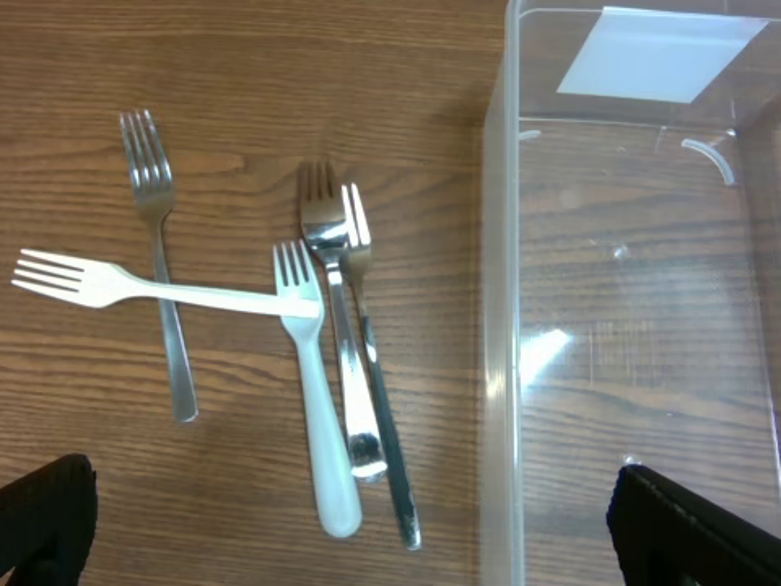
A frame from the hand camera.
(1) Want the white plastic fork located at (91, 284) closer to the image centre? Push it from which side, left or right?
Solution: left
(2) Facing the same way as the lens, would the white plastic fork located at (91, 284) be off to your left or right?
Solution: left
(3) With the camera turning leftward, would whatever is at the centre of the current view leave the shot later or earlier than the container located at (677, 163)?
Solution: later
